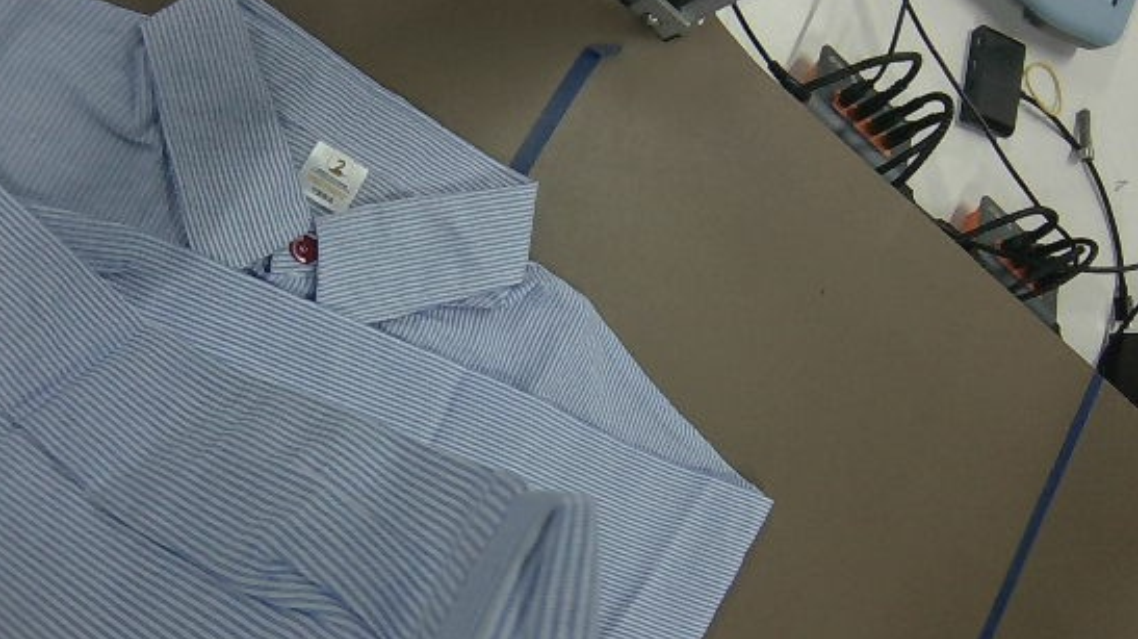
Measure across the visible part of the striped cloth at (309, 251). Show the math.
True span ≈ 14.6 cm
Endpoints: (205, 352), (440, 126)
Apparent span = √((440 − 205)² + (352 − 126)²) = 326 px
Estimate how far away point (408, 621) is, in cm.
29.3
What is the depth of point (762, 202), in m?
0.515
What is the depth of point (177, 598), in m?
0.326
